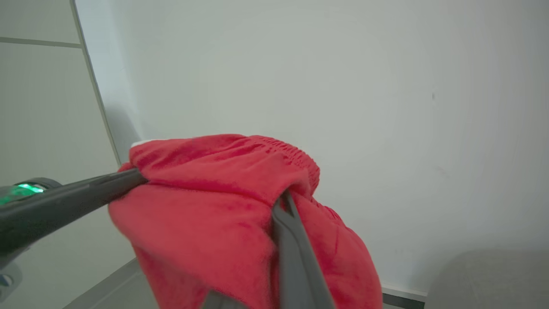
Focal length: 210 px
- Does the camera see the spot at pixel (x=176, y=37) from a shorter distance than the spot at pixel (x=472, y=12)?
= No.
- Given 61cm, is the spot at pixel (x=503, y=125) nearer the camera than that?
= Yes.
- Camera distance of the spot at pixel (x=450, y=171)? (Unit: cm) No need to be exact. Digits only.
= 45
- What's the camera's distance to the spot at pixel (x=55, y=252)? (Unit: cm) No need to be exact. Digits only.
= 64
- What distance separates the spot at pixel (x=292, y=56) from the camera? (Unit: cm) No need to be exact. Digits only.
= 52
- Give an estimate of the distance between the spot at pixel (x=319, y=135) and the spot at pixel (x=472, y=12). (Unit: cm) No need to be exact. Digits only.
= 37
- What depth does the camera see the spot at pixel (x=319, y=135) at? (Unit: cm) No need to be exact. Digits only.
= 56
